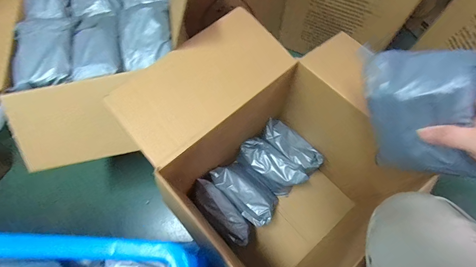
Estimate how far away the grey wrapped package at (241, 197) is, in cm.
73.5
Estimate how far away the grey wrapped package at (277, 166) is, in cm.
76.1
